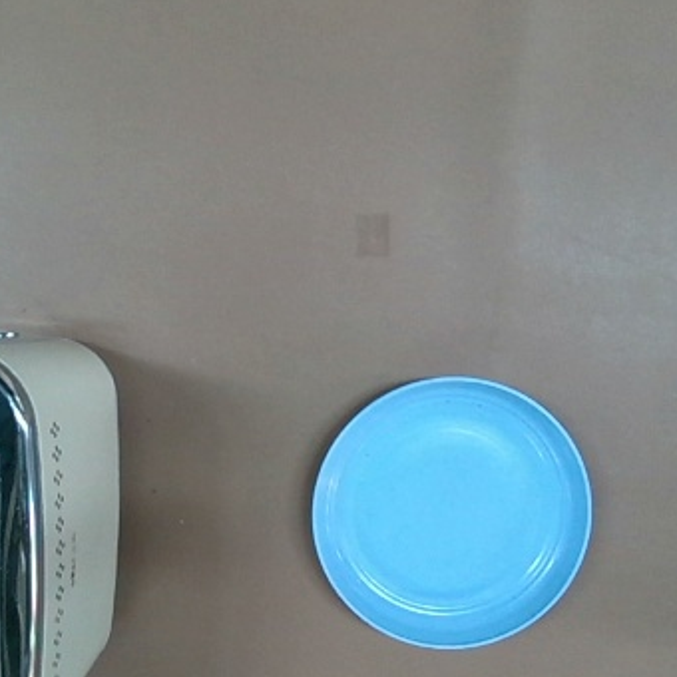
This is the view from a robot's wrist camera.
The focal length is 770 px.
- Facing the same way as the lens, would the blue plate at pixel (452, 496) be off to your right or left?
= right
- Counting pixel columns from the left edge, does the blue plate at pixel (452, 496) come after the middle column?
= yes
